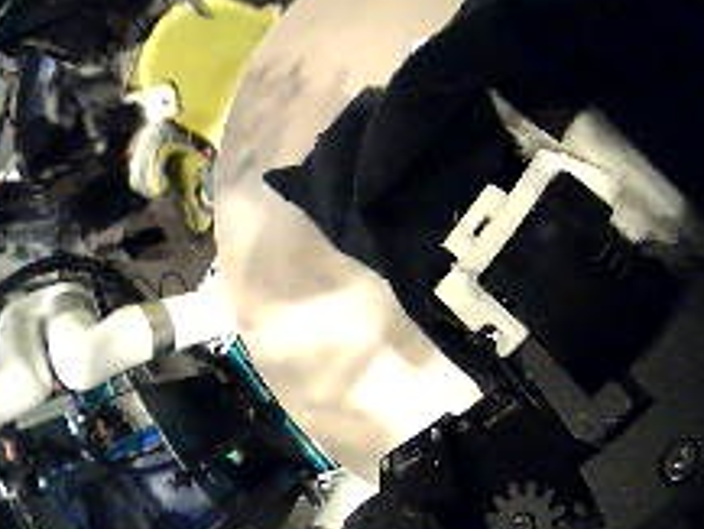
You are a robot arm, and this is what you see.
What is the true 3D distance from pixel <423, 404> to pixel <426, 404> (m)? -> 0.004
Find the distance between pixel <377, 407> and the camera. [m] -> 0.262
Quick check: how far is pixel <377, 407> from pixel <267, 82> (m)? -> 0.456
